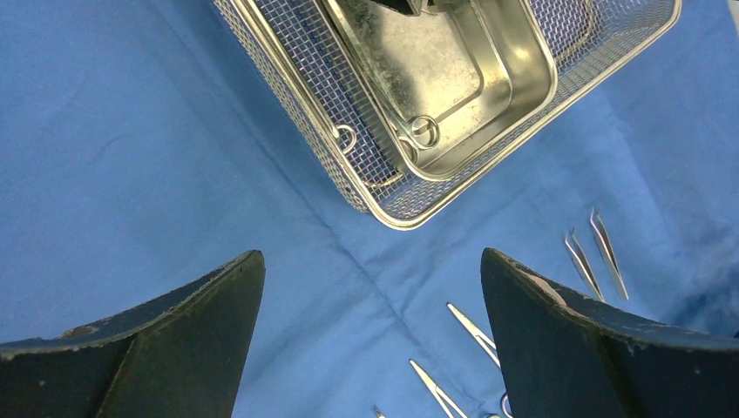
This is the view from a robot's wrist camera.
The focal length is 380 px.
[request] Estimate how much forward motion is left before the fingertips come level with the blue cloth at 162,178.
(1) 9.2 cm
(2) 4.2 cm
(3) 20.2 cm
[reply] 1
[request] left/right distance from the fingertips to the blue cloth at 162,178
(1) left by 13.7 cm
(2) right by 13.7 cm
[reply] 1
